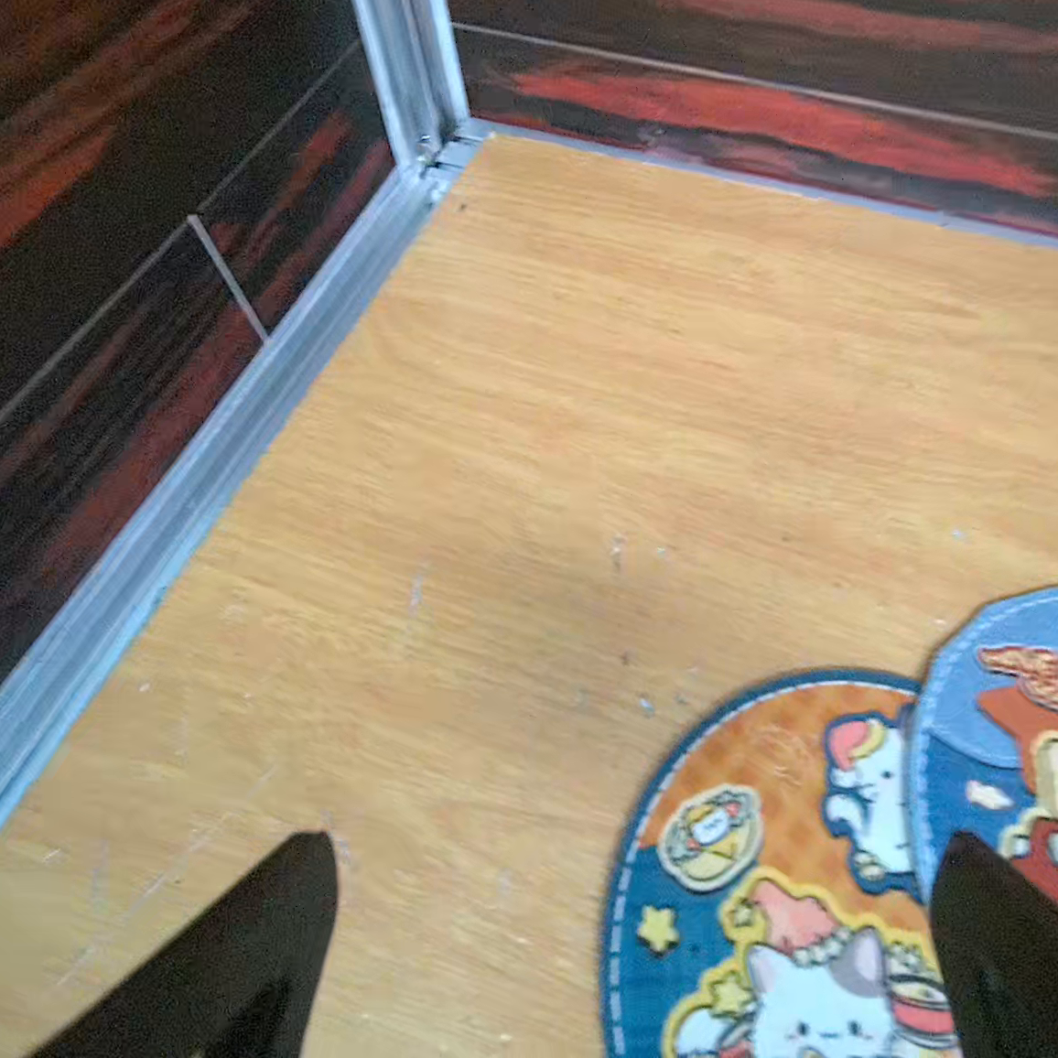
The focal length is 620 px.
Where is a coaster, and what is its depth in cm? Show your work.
Pixel: (766, 923)
Edge pixels: (613, 882), (912, 859)
Apparent span = sqrt((912 - 613)^2 + (882 - 859)^2) = 300 px
Actual span: about 10.1 cm
Distance from the camera = focal length * actual span / apparent span = 620 * 10.1 / 300 = 20.9 cm
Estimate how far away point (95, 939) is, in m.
0.200
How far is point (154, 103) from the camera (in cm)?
28.4
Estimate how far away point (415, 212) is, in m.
0.400
